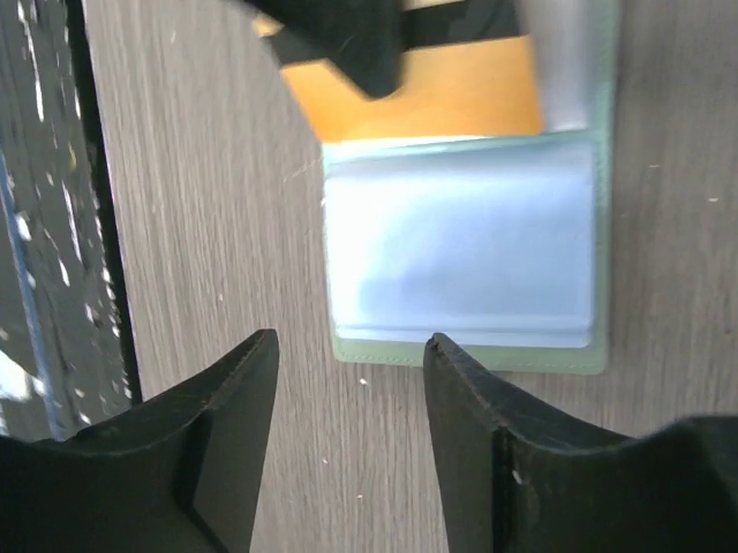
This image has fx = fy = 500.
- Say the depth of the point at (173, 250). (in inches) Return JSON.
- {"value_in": 9.3}
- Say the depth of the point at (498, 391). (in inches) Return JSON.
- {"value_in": 3.8}
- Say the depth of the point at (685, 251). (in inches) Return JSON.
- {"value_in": 6.6}
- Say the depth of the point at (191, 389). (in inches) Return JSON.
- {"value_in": 3.8}
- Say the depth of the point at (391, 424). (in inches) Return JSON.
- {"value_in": 8.7}
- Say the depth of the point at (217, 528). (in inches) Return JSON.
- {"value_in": 3.4}
